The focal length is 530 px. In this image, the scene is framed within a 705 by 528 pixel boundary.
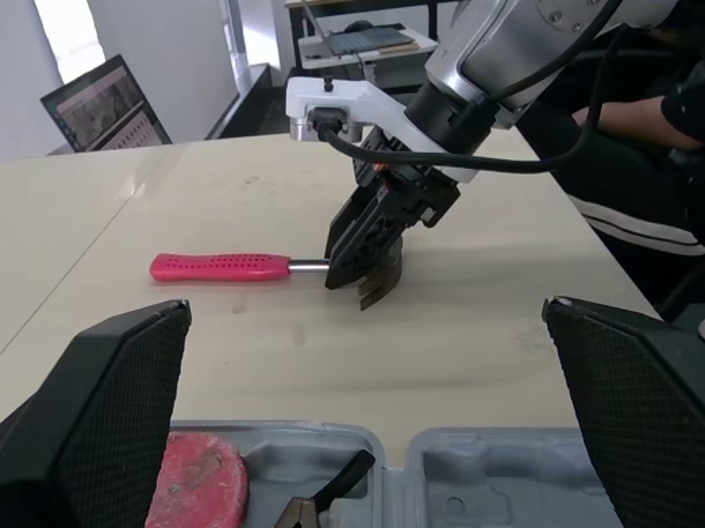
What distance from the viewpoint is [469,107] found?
28.7 cm

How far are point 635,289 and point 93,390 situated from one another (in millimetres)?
334

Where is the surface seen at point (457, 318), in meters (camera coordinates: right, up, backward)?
(0.060, -0.032, -0.312)

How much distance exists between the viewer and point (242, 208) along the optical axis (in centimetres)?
47.4

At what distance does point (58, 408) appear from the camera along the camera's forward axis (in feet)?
0.20

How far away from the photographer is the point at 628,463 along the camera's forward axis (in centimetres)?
7.7

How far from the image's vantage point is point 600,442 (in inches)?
3.33

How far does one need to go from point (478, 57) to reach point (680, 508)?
25.2 cm

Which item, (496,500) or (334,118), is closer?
(496,500)

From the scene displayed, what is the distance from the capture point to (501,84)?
0.924 ft

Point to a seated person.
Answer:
(653,122)

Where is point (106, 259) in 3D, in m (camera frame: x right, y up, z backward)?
(-0.201, 0.004, -0.417)

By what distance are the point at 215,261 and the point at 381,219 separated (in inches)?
5.35

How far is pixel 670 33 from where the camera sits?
11.14 inches

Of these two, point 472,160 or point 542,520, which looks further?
point 472,160

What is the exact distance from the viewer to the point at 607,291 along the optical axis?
327 mm

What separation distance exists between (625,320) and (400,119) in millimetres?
230

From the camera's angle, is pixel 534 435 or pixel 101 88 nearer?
pixel 534 435
